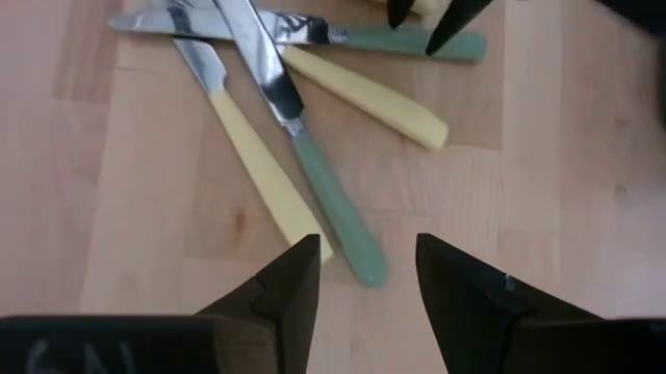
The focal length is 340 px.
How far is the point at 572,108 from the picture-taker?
231mm

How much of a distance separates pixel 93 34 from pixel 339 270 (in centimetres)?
18.1

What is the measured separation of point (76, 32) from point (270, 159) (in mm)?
118

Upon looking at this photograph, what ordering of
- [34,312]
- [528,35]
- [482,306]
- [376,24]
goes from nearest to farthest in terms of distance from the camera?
[482,306] < [34,312] < [376,24] < [528,35]

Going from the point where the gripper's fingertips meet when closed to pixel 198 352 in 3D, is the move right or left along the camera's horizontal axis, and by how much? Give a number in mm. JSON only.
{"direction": "left", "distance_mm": 25}

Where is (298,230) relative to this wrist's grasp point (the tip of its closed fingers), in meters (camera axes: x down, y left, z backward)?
(0.003, 0.029, -0.065)

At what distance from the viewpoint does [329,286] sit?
18.7 cm

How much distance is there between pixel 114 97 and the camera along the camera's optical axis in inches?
6.81

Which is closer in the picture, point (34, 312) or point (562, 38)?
point (34, 312)

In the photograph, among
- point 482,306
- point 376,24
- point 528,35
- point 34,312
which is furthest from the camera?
point 528,35

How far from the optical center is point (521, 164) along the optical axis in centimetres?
21.8

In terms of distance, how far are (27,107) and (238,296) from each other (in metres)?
0.18

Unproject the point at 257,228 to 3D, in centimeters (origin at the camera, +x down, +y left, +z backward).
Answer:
(2.1, 4.1, -18.2)

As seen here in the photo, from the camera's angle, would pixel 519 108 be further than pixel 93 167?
Yes

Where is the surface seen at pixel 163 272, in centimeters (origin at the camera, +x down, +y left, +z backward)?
(4.3, 8.7, -17.1)

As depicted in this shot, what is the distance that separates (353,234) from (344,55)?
10.6 cm

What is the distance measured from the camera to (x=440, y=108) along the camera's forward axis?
0.21 meters

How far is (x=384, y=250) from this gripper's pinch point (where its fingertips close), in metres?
0.09

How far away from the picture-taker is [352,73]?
0.20 meters

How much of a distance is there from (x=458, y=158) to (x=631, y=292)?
0.15 meters

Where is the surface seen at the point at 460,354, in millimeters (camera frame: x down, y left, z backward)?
(38, -29, -76)

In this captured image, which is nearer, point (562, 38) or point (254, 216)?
point (254, 216)

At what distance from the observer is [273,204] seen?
0.17m

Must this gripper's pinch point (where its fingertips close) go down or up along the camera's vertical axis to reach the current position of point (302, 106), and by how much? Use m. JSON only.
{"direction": "up", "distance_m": 0.065}

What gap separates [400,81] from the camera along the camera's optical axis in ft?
0.68

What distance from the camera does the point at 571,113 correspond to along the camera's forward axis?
23.0cm
